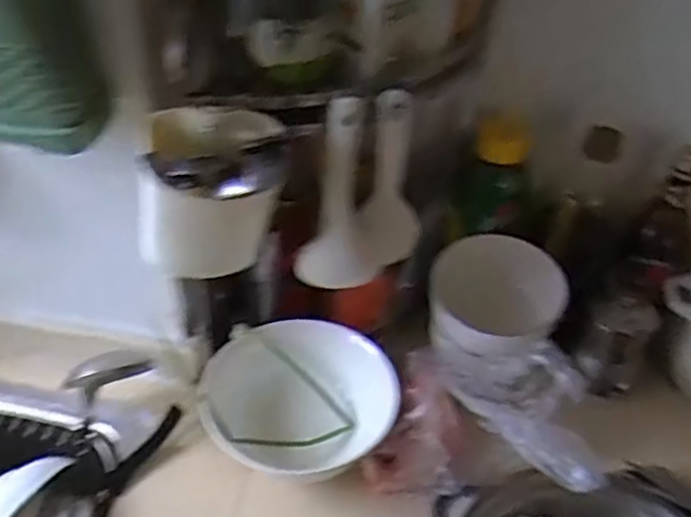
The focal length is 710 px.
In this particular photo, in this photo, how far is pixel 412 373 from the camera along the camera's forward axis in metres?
0.683

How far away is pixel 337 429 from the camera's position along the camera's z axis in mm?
696

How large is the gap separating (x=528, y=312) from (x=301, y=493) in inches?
11.63

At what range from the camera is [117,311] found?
0.746 m

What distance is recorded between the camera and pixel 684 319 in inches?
30.01

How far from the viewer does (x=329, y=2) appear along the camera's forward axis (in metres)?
0.534

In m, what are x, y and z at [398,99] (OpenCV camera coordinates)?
(0.041, -0.125, 0.554)

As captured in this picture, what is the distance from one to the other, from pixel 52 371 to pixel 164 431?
0.146 meters

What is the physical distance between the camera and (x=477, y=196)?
29.55 inches

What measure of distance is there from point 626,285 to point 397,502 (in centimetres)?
35.3

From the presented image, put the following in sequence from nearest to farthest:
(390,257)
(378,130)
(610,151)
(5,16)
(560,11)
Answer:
(5,16) → (378,130) → (390,257) → (610,151) → (560,11)

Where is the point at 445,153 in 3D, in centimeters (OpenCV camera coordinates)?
(10.5, -11.1, 74.2)

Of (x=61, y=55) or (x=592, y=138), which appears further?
(x=592, y=138)

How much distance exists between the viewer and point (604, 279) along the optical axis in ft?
2.552

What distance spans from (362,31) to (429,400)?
0.331 meters

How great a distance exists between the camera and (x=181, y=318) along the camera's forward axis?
724 mm

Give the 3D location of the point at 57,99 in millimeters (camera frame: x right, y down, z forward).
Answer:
(-199, -111, 489)

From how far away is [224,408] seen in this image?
0.663 meters

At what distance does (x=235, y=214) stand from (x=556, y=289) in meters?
0.360

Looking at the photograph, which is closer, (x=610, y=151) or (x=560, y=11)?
(x=610, y=151)

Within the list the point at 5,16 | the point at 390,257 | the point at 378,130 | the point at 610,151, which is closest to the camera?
the point at 5,16

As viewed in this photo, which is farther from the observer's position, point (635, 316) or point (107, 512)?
point (635, 316)

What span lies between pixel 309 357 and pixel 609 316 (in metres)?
0.317
